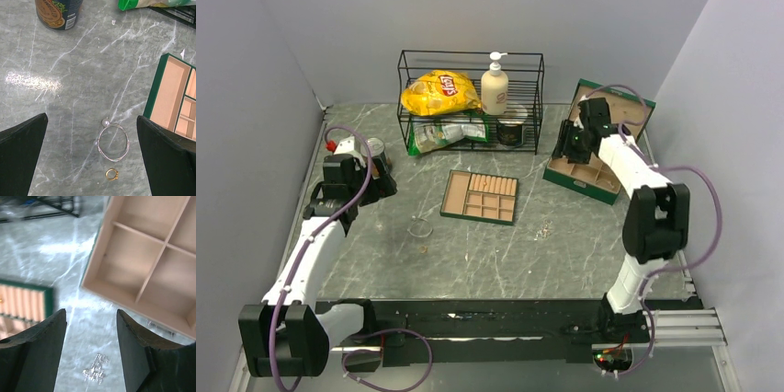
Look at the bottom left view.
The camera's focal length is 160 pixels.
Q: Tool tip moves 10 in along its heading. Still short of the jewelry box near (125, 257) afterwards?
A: no
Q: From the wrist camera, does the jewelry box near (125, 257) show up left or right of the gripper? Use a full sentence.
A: With respect to the fingers, the jewelry box near (125, 257) is located on the right.
